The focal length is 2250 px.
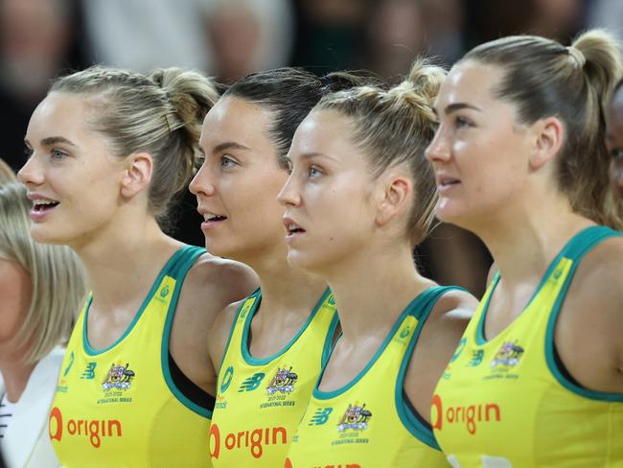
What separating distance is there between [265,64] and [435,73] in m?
5.52

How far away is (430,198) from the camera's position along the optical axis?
601cm

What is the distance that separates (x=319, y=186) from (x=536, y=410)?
1286mm

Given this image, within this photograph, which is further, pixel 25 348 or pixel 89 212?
pixel 25 348

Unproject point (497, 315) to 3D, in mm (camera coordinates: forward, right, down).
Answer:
(5234, 434, 189)

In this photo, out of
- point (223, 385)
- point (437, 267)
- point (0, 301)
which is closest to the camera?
point (223, 385)

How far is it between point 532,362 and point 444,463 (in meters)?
0.72

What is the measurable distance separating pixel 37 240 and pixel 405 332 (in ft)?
5.88

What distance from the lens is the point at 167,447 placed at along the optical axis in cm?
680

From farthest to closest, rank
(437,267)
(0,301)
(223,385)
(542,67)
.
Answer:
(437,267) > (0,301) > (223,385) > (542,67)

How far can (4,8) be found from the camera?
1159cm

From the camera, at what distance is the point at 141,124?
285 inches

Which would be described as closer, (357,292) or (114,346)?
(357,292)

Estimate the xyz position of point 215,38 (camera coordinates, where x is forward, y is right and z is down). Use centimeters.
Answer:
(1174, -50, -102)

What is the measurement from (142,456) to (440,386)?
1761mm

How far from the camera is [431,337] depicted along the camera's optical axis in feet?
18.5

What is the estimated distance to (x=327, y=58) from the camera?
11.4m

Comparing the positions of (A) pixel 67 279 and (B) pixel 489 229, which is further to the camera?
(A) pixel 67 279

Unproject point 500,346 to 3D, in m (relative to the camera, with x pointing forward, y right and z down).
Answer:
(5.00, 0.42, 0.25)

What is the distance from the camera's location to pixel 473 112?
504 cm

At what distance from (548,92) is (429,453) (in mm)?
984

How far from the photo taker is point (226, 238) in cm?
655

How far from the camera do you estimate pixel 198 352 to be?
6973 mm
